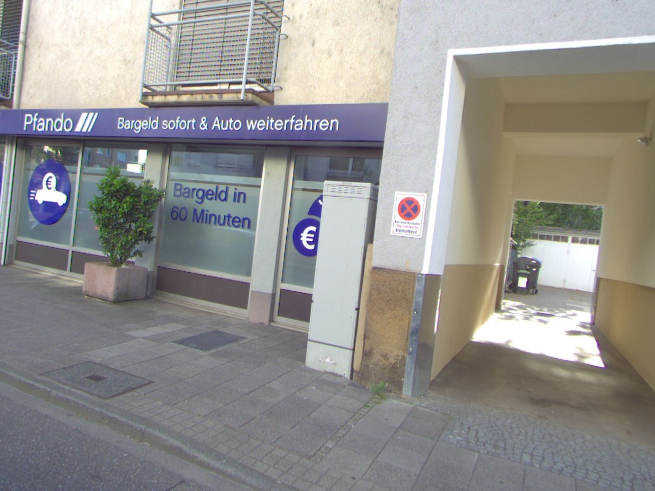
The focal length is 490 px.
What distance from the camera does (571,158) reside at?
13643 millimetres

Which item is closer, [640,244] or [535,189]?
[640,244]

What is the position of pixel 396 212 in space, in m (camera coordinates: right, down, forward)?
(0.64, -0.30, 4.76)

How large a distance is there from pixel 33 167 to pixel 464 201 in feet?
26.5

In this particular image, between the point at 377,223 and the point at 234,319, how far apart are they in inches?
119

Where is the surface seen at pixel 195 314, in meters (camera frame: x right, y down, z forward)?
(-1.93, 0.97, 7.01)

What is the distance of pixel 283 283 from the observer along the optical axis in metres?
6.89

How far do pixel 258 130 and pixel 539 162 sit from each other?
32.7ft

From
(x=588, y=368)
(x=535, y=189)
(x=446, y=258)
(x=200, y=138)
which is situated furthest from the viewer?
(x=535, y=189)

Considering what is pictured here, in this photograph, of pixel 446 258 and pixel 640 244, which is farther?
pixel 640 244

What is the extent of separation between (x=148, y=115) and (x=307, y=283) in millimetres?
3424

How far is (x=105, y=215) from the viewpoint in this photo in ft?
22.2

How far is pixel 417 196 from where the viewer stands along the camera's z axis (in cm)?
468

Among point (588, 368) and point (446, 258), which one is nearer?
point (446, 258)

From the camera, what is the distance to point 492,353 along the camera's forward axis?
24.7 ft

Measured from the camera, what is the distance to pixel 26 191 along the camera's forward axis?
9.25m

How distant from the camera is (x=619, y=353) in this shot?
911cm

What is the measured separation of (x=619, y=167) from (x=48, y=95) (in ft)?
39.8

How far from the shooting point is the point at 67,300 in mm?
6842

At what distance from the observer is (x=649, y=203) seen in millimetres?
7885

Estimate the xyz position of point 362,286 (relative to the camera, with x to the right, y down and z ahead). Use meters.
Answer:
(0.34, 0.40, 4.96)

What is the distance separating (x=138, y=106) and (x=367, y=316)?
18.1 feet

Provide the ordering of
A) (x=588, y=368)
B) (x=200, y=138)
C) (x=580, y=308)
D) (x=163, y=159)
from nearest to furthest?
1. (x=200, y=138)
2. (x=588, y=368)
3. (x=163, y=159)
4. (x=580, y=308)
